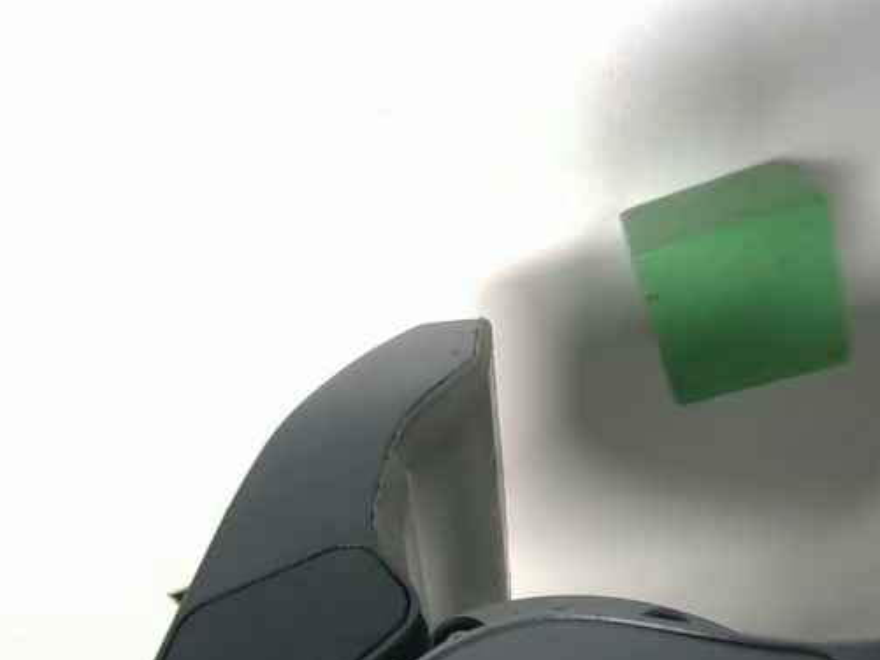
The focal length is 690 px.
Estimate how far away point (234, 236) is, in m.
0.194
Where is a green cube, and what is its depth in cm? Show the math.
Location: (740, 279)
Edge pixels: (646, 306), (836, 254)
Apparent size = √((836 − 646)² + (306 − 254)²) = 197 px
True size ≈ 4.0 cm
Depth = focal length × true size ÷ apparent size = 690 × 4.0 ÷ 197 = 14.0 cm
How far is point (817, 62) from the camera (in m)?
0.160
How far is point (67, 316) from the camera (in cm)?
21.2
